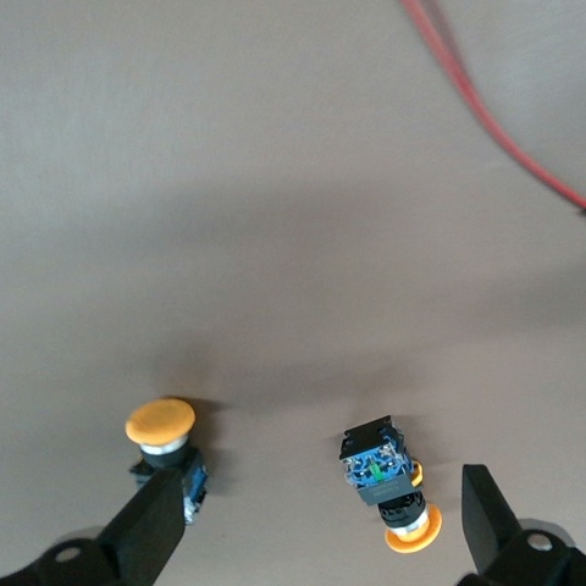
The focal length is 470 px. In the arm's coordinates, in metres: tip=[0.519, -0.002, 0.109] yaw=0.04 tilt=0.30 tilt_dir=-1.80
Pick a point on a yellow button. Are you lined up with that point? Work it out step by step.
Yellow button: at (160, 421)
Spot straight below the gripper: (354, 326)
Offset right in the picture ≈ -0.116 m
Offset up in the picture ≈ -0.053 m
Picture right, in the arm's axes = (cos(yaw), sin(yaw)) = (cos(0.04), sin(0.04)) = (0.999, 0.040)
Picture up, in the arm's axes = (-sin(yaw), cos(yaw)) = (-0.040, 0.999)
Move = offset right × picture right + offset up × picture up = -0.116 × (0.999, 0.040) + (-0.053) × (-0.040, 0.999) = (-0.114, -0.058) m
New position = tip + move = (0.519, -0.002) + (-0.114, -0.058) = (0.405, -0.060) m
Length of the move = √((-0.114)² + (-0.058)²) = 0.128 m
Lined up (within 0.02 m)? 0.128 ≥ 0.02, so no
